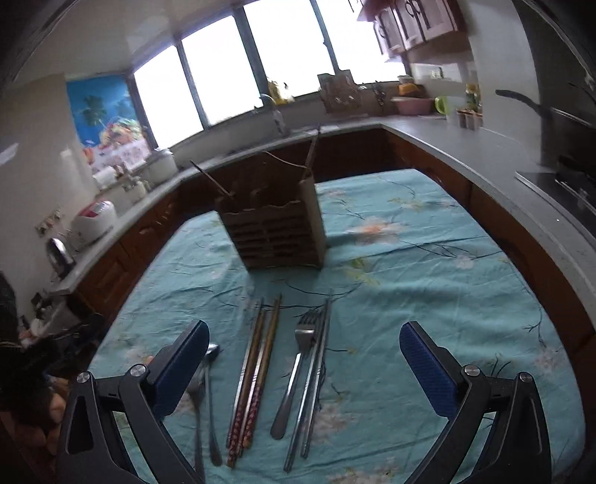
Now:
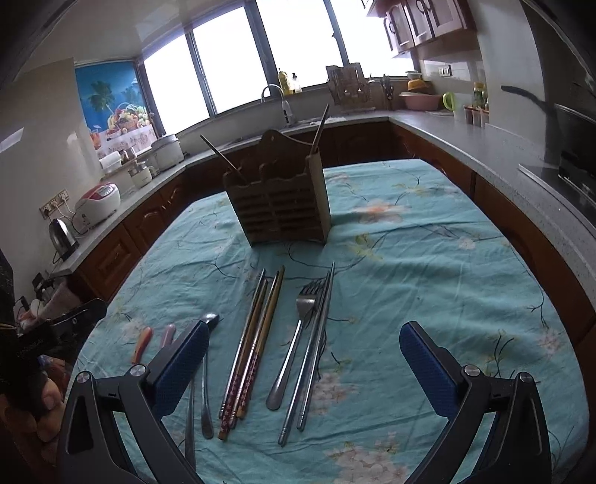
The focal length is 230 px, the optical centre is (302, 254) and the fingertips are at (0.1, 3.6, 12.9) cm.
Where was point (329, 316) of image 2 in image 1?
[328, 347]
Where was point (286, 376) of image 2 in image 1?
[288, 407]
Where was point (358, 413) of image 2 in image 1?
[358, 440]
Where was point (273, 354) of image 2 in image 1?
[274, 385]
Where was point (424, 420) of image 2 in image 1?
[421, 445]
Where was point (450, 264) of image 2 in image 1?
[448, 287]
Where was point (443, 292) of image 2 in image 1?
[441, 317]
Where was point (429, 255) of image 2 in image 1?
[427, 278]
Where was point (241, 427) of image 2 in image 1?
[248, 456]
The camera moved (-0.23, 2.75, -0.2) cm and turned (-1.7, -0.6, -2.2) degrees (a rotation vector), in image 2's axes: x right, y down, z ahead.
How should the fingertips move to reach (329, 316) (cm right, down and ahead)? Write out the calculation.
Match in image 1: (328, 347)
Lens distortion: too large to triangulate
Depth by eye ≈ 23.6 cm
Right of the camera ≈ 2.8 cm
Down from the camera ≈ 6.6 cm
From the fingertips = (right, down, depth) − fingertips = (2.8, 6.6, 23.6) − (0.1, 3.6, 12.9) = (2.7, 3.0, 10.7) cm
Between the fingers? no
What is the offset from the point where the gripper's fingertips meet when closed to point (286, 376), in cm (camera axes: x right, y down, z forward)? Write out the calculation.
Match in image 1: (288, 407)
Lens distortion: too large to triangulate
Depth by eye ≈ 19.1 cm
Right of the camera ≈ -1.5 cm
Down from the camera ≈ 11.3 cm
From the fingertips = (right, down, depth) − fingertips = (-1.5, 11.3, 19.1) − (0.1, 3.6, 12.9) = (-1.6, 7.7, 6.2) cm
Between the fingers? no
